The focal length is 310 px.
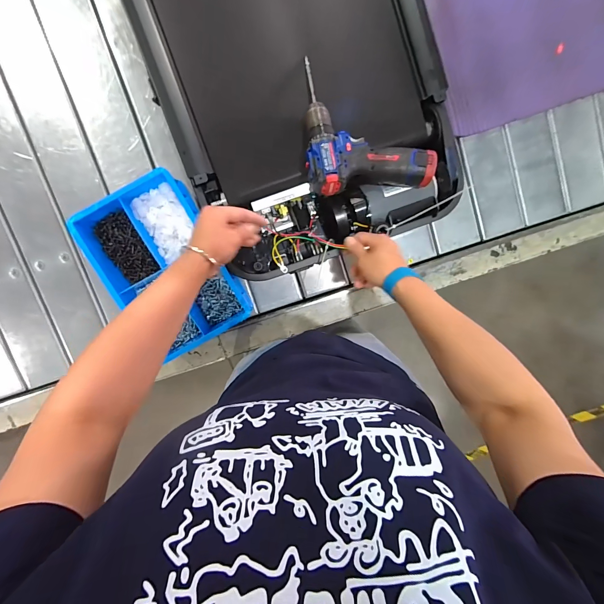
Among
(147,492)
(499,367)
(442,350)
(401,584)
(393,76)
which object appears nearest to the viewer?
(401,584)

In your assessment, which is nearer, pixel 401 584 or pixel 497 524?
pixel 401 584

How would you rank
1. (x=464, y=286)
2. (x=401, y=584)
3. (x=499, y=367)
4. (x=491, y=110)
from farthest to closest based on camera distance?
(x=464, y=286) > (x=491, y=110) > (x=499, y=367) > (x=401, y=584)

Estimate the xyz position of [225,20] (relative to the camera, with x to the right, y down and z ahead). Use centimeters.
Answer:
(-13.1, -48.0, 53.3)

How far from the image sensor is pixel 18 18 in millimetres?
562

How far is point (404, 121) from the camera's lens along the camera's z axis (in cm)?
57.1

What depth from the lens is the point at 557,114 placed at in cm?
63.5

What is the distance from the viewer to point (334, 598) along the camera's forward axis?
0.152 metres

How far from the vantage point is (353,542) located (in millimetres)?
167

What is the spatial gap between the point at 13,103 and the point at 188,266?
0.553m

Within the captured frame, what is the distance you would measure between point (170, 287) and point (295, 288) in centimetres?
32.4

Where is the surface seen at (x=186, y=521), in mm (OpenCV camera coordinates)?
(-64, 123, 175)

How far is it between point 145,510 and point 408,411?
0.187 m

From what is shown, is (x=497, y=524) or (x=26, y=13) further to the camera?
(x=26, y=13)

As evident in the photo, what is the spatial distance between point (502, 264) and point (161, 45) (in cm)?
76.2

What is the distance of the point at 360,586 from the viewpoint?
0.504ft

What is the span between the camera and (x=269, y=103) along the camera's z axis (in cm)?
54.3

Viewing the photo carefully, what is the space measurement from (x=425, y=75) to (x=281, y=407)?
1.982ft

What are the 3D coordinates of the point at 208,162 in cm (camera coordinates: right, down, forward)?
(-16.2, -24.2, 54.1)

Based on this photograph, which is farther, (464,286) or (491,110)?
(464,286)

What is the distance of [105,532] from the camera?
179 mm

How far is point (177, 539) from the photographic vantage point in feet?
0.549

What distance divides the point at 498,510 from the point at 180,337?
568 millimetres
